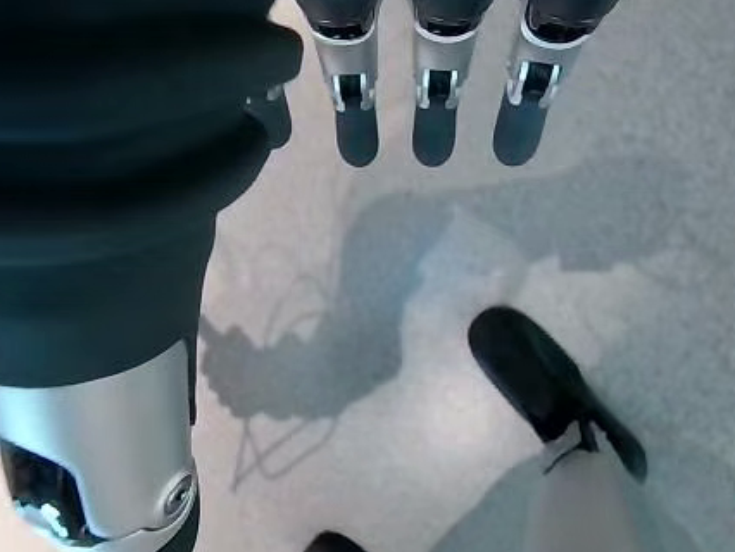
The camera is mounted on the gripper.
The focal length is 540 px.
- pixel (418, 370) depth estimate: 56.6 cm
- pixel (502, 380) camera depth: 50.0 cm
- depth order pixel (349, 321) vs pixel (725, 382) - farther: Pixel (349, 321)
- pixel (349, 321) ↔ pixel (427, 207) distance: 15.1 cm
- pixel (11, 387)–pixel (725, 382) distance: 52.6 cm
- spatial distance pixel (630, 456) to pixel (418, 370): 20.8 cm
